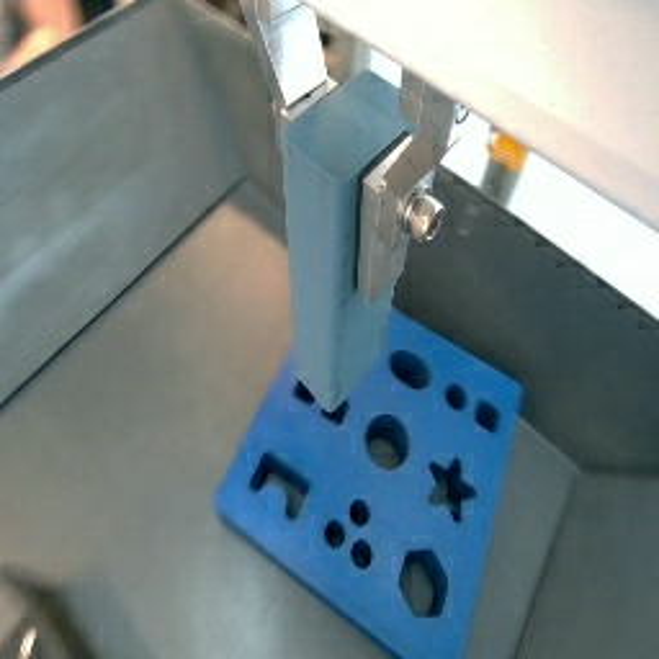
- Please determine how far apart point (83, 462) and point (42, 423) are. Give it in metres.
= 0.063
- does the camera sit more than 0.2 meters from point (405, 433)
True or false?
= true
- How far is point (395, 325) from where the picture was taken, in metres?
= 0.441
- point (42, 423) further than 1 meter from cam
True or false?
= false
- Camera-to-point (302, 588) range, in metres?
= 0.379
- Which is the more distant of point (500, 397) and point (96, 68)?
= point (96, 68)
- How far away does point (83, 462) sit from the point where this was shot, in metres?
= 0.421
